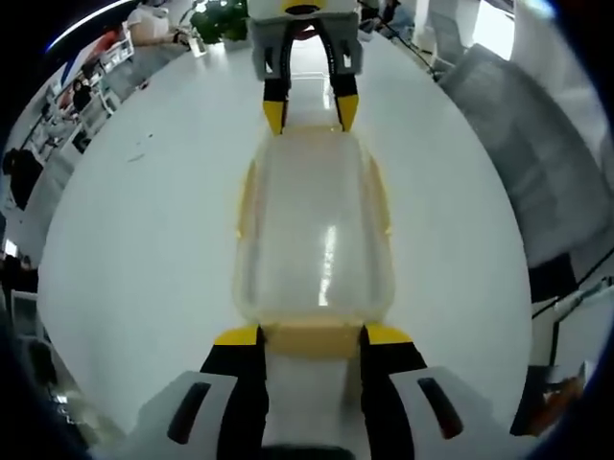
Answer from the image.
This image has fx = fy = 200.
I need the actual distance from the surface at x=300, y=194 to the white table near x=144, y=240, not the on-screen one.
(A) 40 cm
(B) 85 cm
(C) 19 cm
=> C
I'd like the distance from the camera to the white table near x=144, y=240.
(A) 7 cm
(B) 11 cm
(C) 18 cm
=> C
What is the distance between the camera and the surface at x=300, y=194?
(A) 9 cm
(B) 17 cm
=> B
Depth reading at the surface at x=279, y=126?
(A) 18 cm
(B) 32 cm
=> A
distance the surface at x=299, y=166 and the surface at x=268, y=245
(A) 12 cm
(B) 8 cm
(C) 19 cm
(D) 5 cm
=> B
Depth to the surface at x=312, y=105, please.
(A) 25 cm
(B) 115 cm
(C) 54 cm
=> A
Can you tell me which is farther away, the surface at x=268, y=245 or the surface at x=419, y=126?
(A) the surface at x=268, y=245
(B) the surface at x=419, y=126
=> B
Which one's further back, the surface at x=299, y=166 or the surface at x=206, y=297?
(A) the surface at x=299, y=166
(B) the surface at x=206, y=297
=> A
